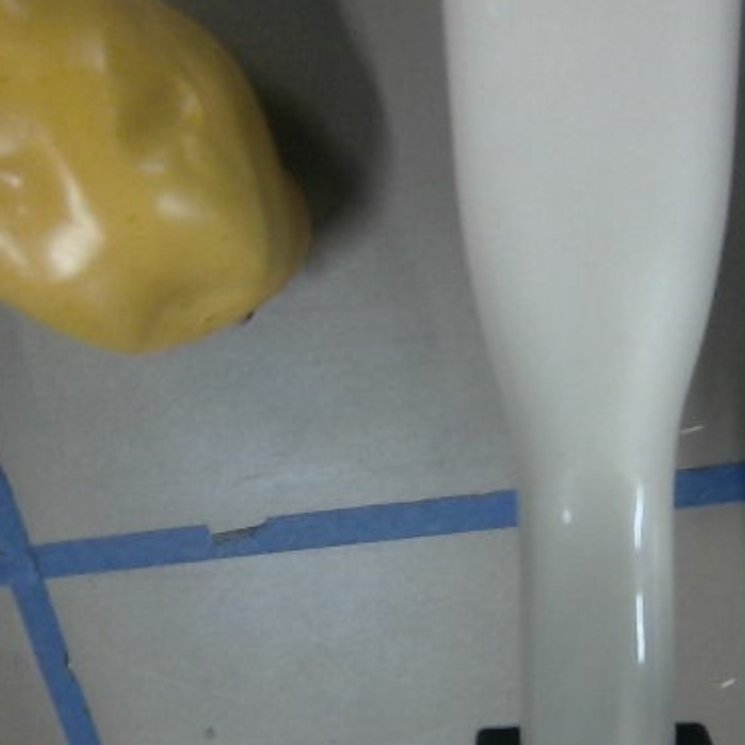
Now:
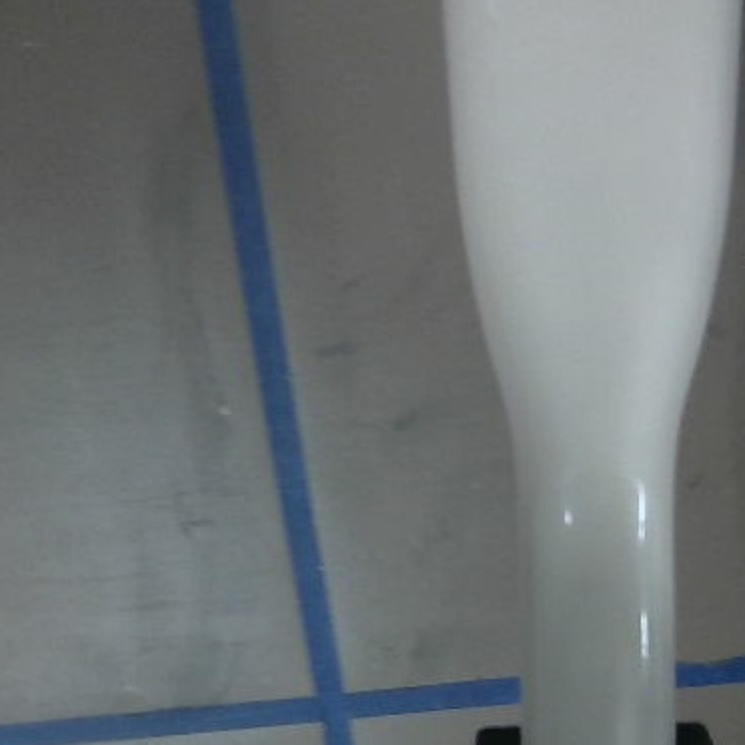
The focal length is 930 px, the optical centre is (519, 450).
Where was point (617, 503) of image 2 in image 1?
moved
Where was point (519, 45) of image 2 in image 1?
moved
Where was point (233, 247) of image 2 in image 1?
out of view
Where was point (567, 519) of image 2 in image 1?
moved
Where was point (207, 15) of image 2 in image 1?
out of view
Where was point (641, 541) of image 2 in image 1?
moved
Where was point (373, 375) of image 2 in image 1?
out of view
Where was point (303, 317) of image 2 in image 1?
out of view
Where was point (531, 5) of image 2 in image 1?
moved
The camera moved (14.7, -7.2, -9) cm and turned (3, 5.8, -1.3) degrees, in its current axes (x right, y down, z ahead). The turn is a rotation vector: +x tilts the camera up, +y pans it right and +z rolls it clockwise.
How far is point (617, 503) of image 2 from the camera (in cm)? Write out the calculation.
In image 1: it moved, so can't triangulate
Depth by eye ~ 13.0 cm
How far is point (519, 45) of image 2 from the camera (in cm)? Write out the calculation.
In image 1: it moved, so can't triangulate
Depth by eye ~ 12.1 cm
